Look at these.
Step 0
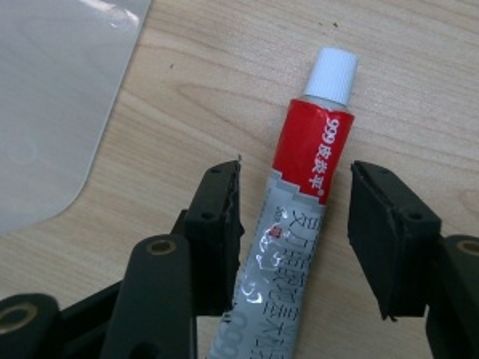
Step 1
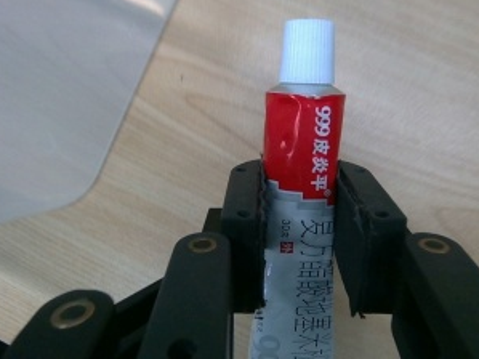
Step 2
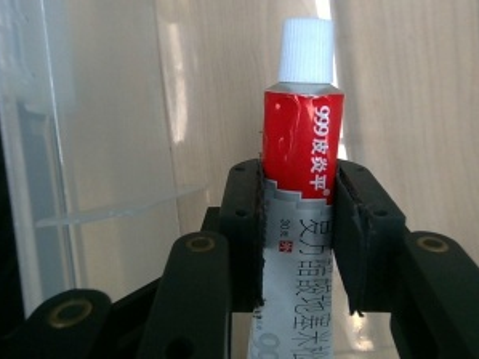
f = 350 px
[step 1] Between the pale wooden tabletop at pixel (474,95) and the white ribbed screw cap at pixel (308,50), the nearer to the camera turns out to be the white ribbed screw cap.
